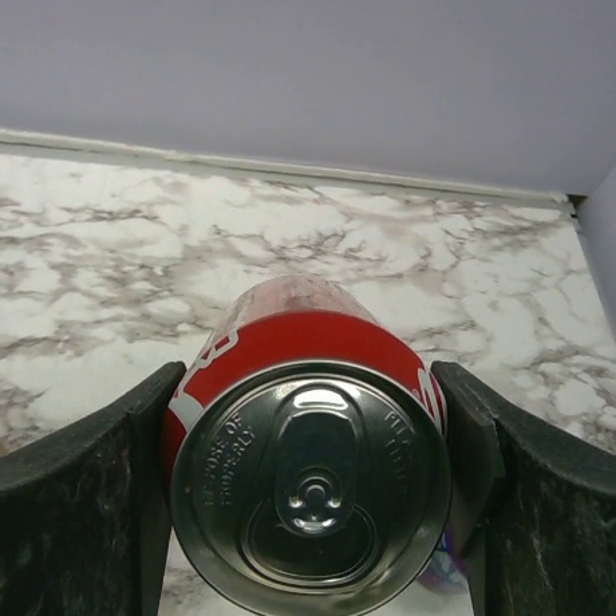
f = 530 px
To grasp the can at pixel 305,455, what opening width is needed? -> 6.2 cm
